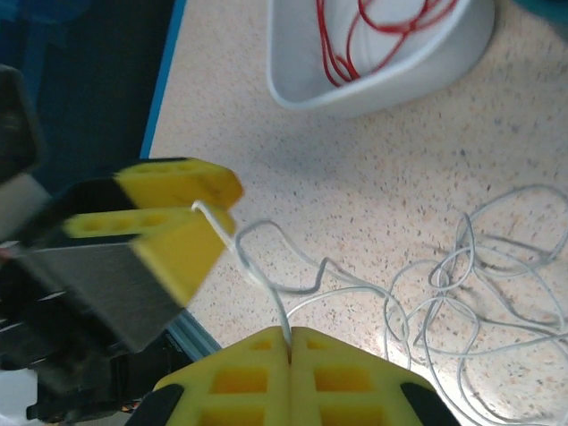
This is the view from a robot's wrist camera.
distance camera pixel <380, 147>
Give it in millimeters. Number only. 277
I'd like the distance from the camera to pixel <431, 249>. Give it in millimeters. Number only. 237
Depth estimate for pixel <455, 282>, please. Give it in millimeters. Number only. 224
